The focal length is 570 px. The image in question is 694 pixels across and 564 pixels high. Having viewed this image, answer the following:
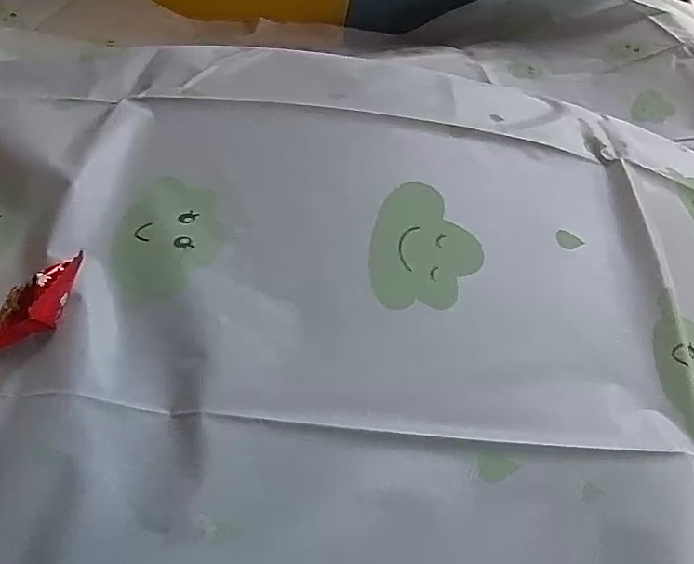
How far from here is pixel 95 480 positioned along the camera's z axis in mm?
147

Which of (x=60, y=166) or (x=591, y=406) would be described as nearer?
(x=591, y=406)

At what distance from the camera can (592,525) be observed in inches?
6.11

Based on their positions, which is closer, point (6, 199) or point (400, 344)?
point (400, 344)

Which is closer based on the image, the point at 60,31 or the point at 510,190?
the point at 510,190

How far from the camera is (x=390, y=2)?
0.730m

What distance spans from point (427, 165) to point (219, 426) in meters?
0.151

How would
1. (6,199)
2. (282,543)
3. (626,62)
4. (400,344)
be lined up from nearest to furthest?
1. (282,543)
2. (400,344)
3. (6,199)
4. (626,62)

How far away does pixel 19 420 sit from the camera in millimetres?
156

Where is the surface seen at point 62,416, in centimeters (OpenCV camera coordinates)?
(-8.9, 3.7, 15.9)

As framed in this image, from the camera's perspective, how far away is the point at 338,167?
246 millimetres

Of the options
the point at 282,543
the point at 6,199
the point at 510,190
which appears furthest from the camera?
the point at 510,190

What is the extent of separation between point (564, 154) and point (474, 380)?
0.153m

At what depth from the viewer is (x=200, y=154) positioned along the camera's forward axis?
243 mm

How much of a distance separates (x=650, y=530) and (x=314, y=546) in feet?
0.363

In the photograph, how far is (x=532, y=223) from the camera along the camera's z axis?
0.786 feet

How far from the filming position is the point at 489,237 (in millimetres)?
230

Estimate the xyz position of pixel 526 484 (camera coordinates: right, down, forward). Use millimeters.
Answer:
(56, 60, 162)

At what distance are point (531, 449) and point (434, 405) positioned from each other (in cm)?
3.5

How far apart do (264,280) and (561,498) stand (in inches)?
4.89

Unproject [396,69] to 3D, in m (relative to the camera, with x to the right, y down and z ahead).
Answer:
(0.028, -0.123, 0.311)

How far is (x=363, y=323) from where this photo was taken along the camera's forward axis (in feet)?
0.640

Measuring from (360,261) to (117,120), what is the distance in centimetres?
14.0
